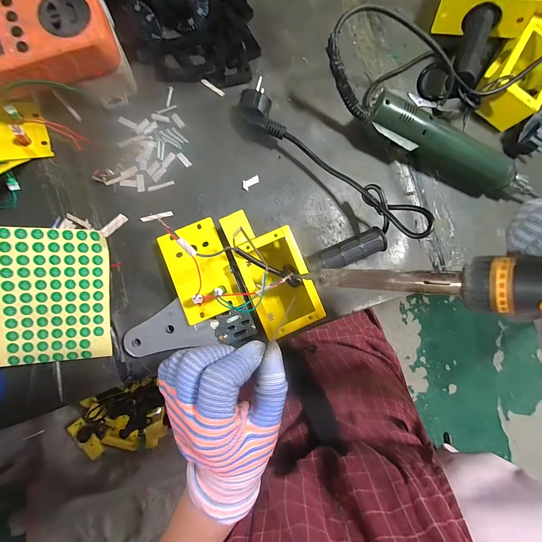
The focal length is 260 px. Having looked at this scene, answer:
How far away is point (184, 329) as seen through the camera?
0.271 meters

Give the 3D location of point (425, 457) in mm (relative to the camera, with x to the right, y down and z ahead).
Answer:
(133, 161, 227)

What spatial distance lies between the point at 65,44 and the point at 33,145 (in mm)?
110

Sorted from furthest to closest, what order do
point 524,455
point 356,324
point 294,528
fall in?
point 524,455 > point 356,324 > point 294,528

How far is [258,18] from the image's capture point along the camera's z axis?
317 mm

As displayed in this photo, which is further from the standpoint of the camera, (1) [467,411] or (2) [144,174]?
(1) [467,411]

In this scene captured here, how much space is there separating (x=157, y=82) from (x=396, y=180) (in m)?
0.302

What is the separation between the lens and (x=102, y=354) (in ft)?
0.893

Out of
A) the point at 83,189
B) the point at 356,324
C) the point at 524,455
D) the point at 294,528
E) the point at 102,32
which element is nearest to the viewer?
the point at 294,528

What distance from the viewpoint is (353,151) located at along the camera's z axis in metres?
0.323

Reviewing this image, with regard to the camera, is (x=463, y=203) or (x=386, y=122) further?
(x=463, y=203)

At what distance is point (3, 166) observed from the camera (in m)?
0.262

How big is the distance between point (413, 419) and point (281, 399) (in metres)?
0.271

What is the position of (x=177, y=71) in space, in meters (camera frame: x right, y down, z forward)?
(-0.106, -0.227, 0.300)

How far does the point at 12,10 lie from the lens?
0.731ft

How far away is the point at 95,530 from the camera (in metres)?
1.001

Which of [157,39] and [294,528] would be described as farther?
[157,39]

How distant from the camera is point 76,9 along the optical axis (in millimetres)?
226

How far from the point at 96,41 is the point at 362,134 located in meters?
0.281

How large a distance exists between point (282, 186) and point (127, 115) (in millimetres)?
186

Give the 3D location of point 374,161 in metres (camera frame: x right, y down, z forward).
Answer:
(0.128, -0.135, 0.324)

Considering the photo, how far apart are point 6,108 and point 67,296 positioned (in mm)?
191

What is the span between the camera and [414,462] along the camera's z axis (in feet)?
0.718
